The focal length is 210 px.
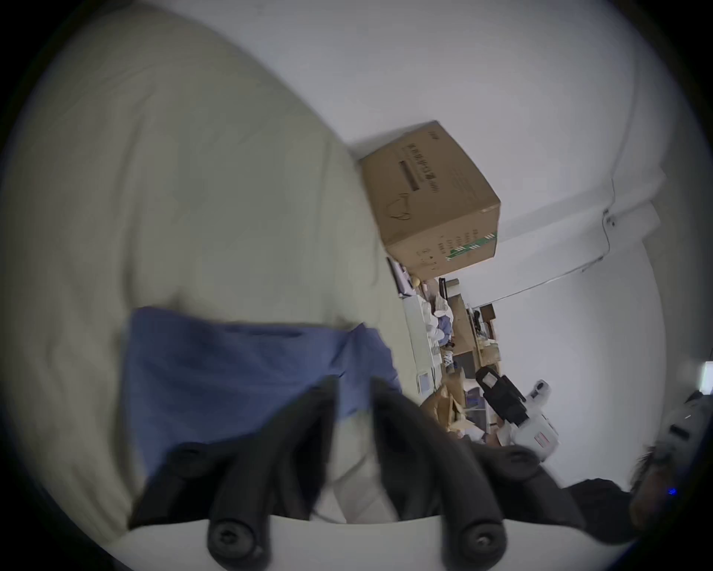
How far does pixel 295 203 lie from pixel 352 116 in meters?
0.78

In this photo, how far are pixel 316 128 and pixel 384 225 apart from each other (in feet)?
1.57

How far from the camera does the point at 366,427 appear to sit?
341mm

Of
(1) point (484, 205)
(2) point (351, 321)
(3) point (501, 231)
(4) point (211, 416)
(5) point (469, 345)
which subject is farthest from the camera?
(3) point (501, 231)

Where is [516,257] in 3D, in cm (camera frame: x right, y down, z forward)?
(220.9, -40.1, 236.4)

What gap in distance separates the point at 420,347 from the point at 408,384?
172 millimetres

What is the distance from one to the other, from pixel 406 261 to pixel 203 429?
3.091 ft

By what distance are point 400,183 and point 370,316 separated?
667 mm

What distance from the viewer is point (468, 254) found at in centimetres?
97.0

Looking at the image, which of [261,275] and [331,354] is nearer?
[261,275]

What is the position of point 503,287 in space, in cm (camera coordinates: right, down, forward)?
(207.1, 2.1, 252.2)

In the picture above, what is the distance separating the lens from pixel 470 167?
0.70 m

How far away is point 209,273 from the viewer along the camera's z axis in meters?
0.19

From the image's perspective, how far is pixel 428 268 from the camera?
1062 millimetres

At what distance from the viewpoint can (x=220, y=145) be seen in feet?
0.78

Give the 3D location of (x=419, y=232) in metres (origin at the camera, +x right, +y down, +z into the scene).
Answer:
(0.239, -0.205, 0.763)

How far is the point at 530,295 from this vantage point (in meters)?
2.38

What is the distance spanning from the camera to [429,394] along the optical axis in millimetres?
746

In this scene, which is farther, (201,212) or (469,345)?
(469,345)

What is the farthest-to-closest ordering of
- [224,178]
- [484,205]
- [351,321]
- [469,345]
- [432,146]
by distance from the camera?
1. [469,345]
2. [432,146]
3. [484,205]
4. [351,321]
5. [224,178]

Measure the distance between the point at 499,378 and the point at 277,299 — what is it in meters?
0.36

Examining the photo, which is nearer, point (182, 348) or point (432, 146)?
point (182, 348)

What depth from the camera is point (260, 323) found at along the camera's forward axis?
0.758 feet
